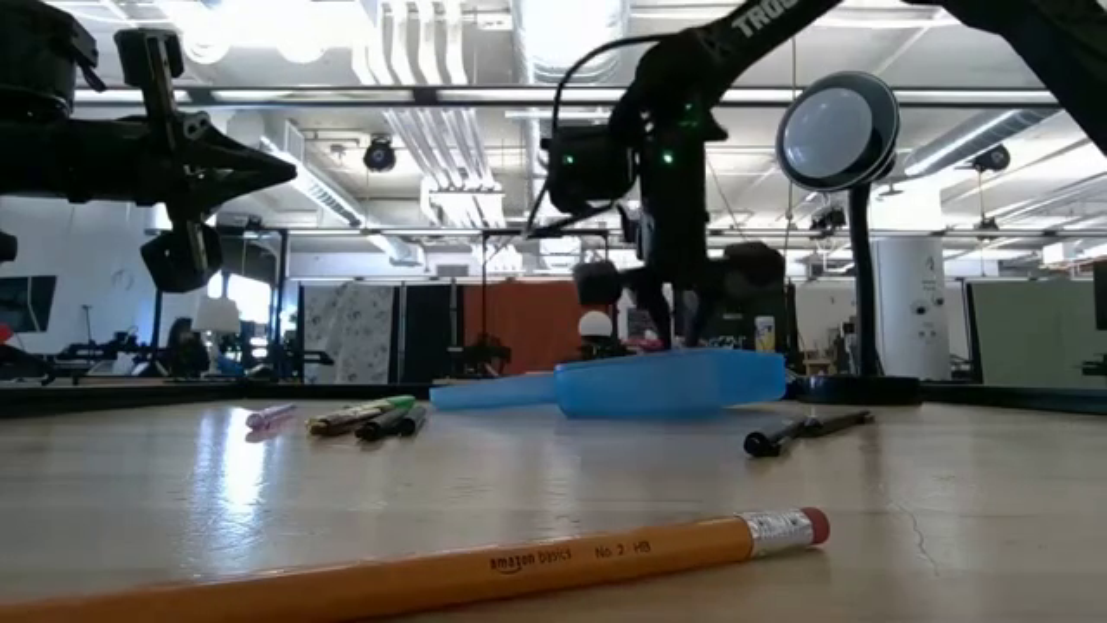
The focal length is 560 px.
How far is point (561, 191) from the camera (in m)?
0.50
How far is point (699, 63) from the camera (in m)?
0.46
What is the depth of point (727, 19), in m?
0.47
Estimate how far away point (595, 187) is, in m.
0.49
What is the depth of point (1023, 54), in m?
0.43
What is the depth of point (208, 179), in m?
0.43
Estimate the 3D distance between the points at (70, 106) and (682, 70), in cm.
47.4
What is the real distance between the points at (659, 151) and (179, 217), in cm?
37.4
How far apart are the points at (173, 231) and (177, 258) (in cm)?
3.0
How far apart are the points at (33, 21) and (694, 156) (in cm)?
48.9
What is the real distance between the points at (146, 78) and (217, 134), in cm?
6.8
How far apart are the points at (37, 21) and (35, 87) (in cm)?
4.6
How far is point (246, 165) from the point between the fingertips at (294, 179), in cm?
3.5
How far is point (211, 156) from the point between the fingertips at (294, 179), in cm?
5.7
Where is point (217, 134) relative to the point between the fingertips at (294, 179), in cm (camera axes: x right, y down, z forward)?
-5.7, -3.3, -0.8
